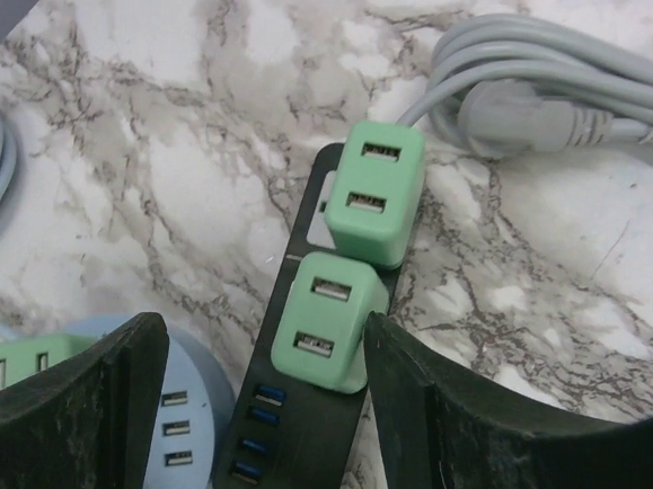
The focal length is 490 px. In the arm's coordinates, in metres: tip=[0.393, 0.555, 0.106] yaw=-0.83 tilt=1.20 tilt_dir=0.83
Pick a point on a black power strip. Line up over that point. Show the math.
Black power strip: at (289, 436)
Where the gripper would land: (268, 328)
Offset right in the picture: about -0.004 m
Offset up in the picture: about -0.034 m
Picture right, in the arm's axes = (cos(yaw), sin(yaw)) = (cos(-0.83), sin(-0.83)) = (0.675, -0.738)
Picture up, in the arm's axes = (-sin(yaw), cos(yaw)) = (0.738, 0.675)
Move = offset right * picture right + offset up * picture up = -0.004 * (0.675, -0.738) + (-0.034) * (0.738, 0.675) = (-0.028, -0.020) m
Goal = tip + move = (0.393, 0.555) + (-0.028, -0.020) = (0.365, 0.535) m
Distance to move = sqrt((-0.028)^2 + (-0.020)^2) = 0.034 m
Lined up already (within 0.02 m)? 0.034 >= 0.02, so no
